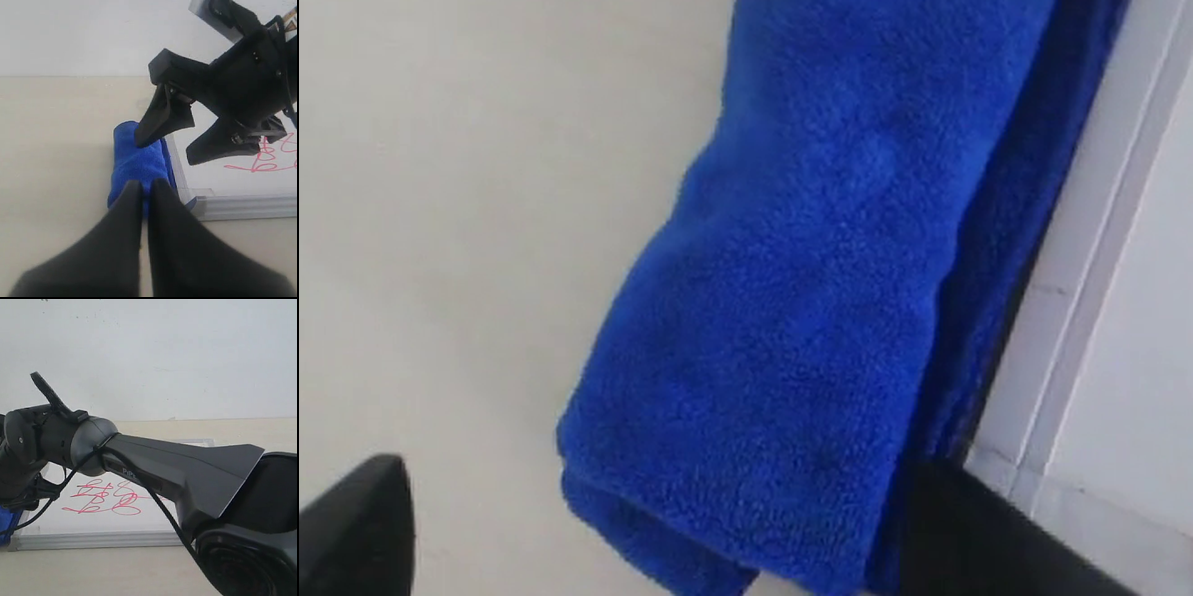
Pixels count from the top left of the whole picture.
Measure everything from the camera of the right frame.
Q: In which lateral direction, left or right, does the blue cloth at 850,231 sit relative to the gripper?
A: right
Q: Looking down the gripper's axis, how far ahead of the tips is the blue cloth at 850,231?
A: 5.2 centimetres
